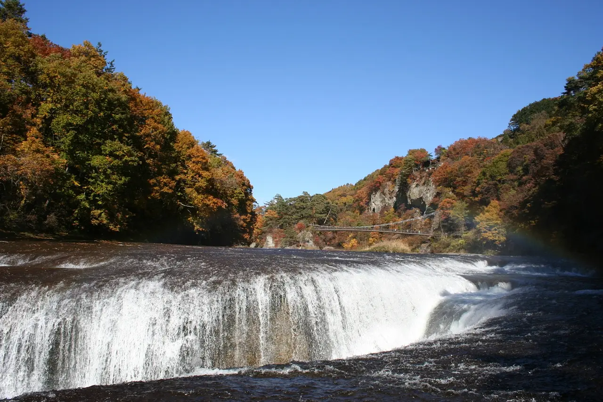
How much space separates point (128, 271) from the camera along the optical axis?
12234 millimetres

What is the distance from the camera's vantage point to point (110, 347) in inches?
376

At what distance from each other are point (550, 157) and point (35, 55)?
1474 inches

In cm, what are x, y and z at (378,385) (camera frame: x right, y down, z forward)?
(149, 355, 791)

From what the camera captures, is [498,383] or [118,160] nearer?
[498,383]

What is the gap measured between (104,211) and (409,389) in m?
20.8

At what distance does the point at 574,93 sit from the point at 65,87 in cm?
5731

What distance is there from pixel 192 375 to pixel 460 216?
50865mm

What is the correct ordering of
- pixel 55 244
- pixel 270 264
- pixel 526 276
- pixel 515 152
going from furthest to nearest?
pixel 515 152 → pixel 526 276 → pixel 55 244 → pixel 270 264

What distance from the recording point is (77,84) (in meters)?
21.6

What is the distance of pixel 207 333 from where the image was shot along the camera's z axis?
34.3ft

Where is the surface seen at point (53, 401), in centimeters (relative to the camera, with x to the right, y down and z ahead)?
(-453, 366, 750)

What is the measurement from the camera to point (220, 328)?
10.7 m

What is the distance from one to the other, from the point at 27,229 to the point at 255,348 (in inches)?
672

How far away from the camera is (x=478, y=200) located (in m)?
55.8

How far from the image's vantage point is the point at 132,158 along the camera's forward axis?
922 inches

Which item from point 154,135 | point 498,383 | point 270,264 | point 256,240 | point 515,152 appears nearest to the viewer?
point 498,383

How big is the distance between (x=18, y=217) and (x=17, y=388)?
14591 mm

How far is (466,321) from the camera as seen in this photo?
1323 cm

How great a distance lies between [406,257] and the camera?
957 inches

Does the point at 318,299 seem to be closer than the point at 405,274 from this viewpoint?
Yes

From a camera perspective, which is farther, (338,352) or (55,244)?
(55,244)

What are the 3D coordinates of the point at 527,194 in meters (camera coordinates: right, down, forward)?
(20.24, -0.59, 36.75)
